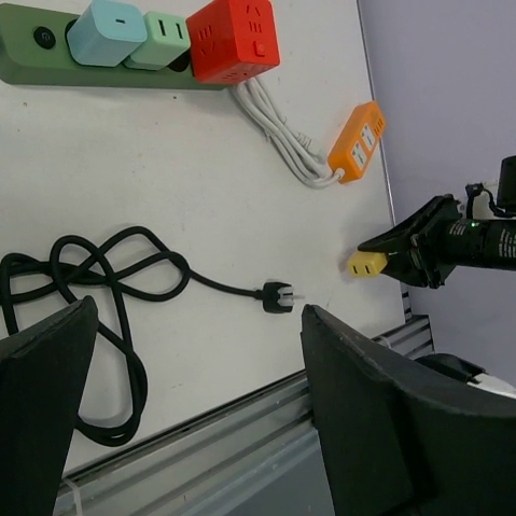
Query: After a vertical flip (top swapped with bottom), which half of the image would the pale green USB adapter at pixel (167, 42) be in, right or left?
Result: left
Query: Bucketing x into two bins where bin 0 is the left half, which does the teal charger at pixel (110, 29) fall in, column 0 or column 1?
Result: column 0
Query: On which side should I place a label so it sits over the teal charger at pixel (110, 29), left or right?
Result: left
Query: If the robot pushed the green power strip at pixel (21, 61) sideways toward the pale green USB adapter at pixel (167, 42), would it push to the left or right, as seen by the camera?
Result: right
